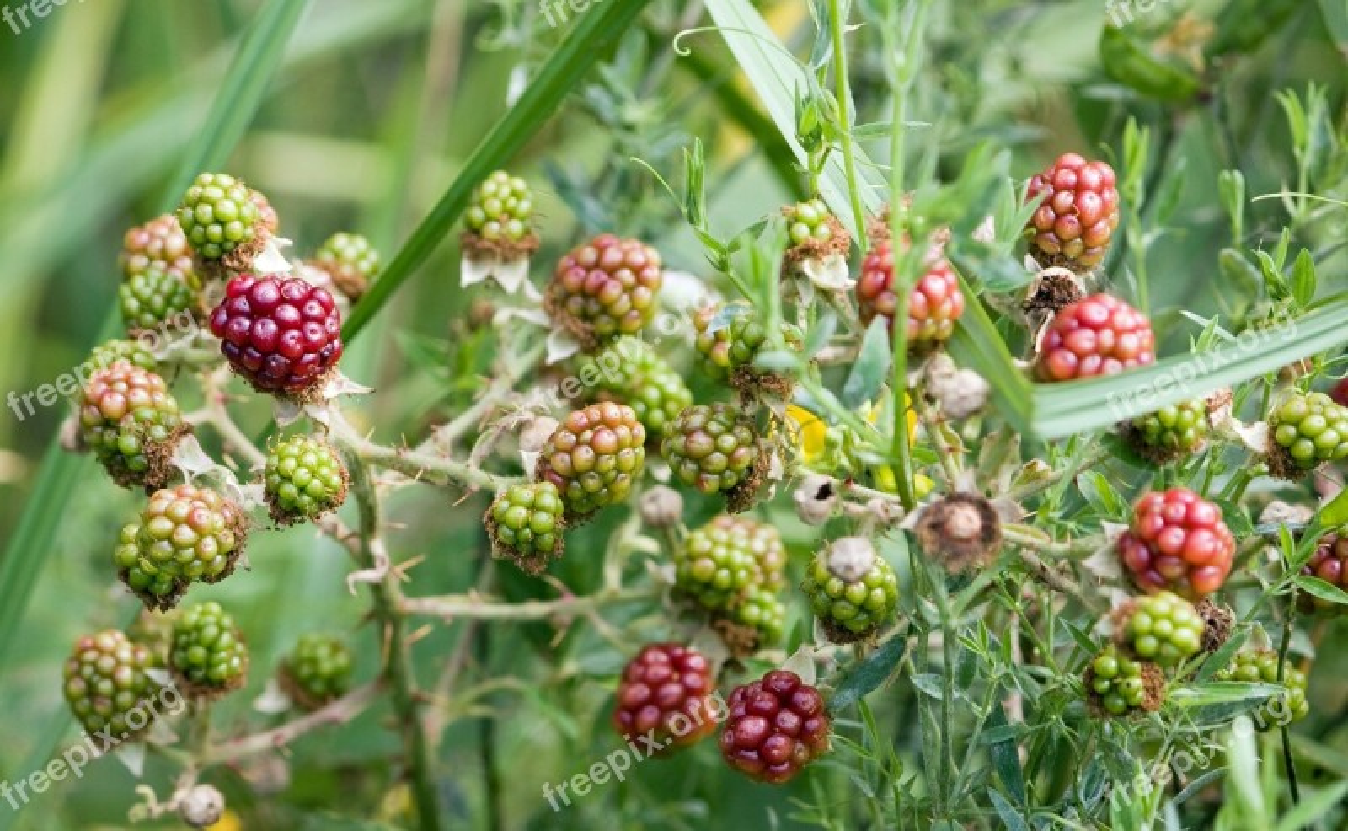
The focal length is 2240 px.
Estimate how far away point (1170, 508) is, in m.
0.260
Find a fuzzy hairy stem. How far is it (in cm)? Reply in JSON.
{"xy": [521, 609], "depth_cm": 32.4}
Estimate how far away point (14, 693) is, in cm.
44.4
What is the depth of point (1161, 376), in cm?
25.9
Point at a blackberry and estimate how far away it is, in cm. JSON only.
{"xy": [278, 334], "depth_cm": 28.4}
